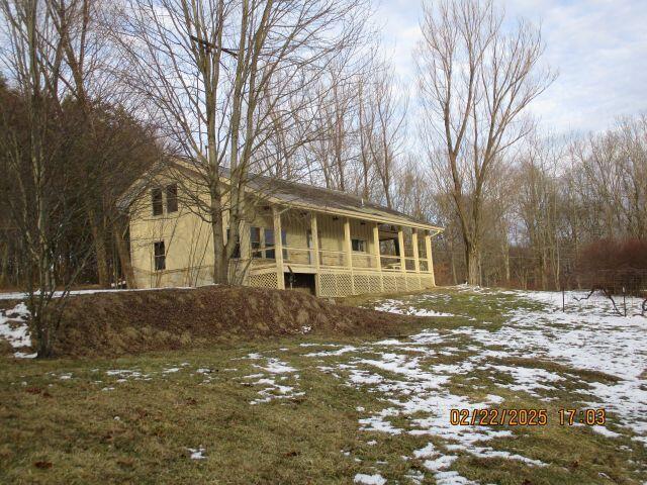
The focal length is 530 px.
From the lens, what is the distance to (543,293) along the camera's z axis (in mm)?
21125

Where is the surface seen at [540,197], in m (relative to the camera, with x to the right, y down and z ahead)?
(18.39, -3.82, 44.56)

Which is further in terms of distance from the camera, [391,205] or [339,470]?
[391,205]

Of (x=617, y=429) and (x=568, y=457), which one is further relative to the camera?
(x=617, y=429)

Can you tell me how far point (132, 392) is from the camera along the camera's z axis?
5.64 m

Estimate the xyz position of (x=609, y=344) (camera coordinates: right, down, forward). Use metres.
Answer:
(5.87, 2.09, 10.79)

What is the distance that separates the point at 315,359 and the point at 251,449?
13.6 feet

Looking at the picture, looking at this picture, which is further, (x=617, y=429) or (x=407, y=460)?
(x=617, y=429)

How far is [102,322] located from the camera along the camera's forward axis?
913 centimetres

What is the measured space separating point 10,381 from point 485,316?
41.6 ft

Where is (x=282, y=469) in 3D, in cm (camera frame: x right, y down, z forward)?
(-32, 178, 411)

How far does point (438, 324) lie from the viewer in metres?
13.7

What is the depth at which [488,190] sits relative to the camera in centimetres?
3934

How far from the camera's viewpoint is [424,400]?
645 centimetres

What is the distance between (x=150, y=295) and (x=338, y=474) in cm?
749

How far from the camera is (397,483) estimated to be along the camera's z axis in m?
3.99

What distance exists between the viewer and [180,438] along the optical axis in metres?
4.46

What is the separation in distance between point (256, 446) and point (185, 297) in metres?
6.92

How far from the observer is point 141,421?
4695 mm

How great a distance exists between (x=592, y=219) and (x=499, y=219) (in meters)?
7.33

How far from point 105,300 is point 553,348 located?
8.75 metres

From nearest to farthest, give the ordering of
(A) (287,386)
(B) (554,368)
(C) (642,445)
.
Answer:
(C) (642,445)
(A) (287,386)
(B) (554,368)

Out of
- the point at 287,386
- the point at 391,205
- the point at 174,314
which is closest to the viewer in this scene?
the point at 287,386
